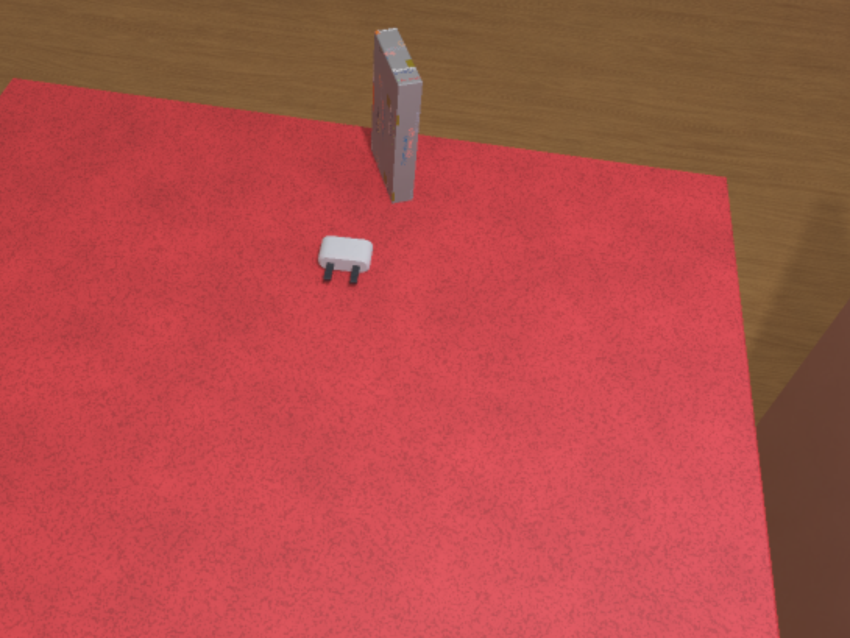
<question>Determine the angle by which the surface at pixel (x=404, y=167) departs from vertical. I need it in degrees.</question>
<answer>~0°</answer>
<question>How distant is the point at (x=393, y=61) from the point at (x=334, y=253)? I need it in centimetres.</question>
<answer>~16.5 centimetres</answer>
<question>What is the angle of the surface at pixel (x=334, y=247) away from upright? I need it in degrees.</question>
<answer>~88°</answer>
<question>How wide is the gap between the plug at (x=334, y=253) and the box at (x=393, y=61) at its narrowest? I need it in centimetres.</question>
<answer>~6.3 centimetres</answer>
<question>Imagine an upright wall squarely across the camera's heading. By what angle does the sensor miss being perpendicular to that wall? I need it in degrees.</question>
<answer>~37°</answer>
